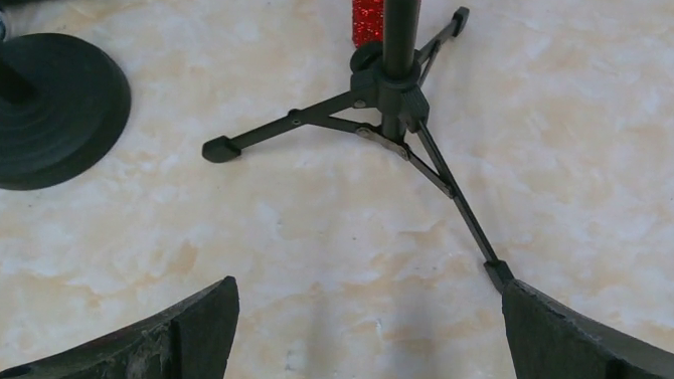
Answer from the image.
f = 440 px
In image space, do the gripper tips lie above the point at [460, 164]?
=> no
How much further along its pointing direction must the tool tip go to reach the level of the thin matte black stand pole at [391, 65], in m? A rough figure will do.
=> approximately 0.10m
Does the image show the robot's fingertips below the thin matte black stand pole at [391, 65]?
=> yes
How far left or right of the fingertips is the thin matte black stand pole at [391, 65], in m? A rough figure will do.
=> 0.01m to the right
